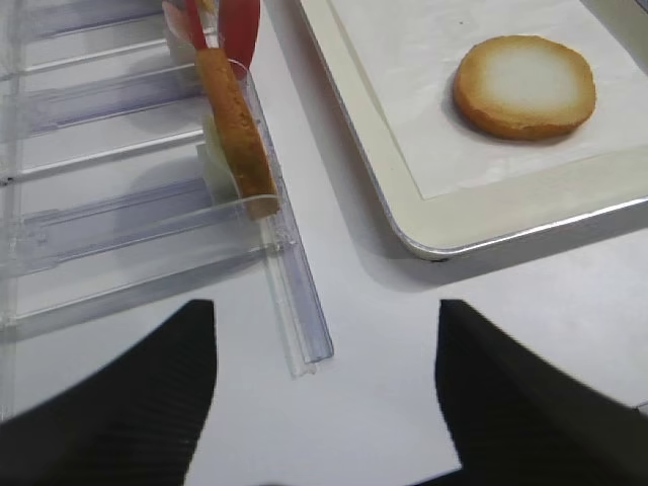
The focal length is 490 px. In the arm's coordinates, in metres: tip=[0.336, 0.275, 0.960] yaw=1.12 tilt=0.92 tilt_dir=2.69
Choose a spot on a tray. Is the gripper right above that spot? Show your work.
Tray: at (458, 223)
Going straight down, the gripper lands at: (326, 433)
Gap right in the image ≈ 0.085 m
Gap up in the image ≈ 0.122 m
Image right, in the arm's axes = (cos(yaw), sin(yaw)) = (cos(1.12), sin(1.12)) = (0.436, 0.900)
Image up, in the arm's axes = (-sin(yaw), cos(yaw)) = (-0.900, 0.436)
Move = gap right * image right + gap up * image up = 0.085 * (0.436, 0.900) + 0.122 * (-0.900, 0.436) = (-0.073, 0.130) m
Target = tip + move = (0.336, 0.275) + (-0.073, 0.130) = (0.263, 0.405) m
Distance to move = sqrt((-0.073)^2 + 0.130^2) = 0.149 m
Lined up (within 0.02 m)? 0.149 >= 0.02, so no
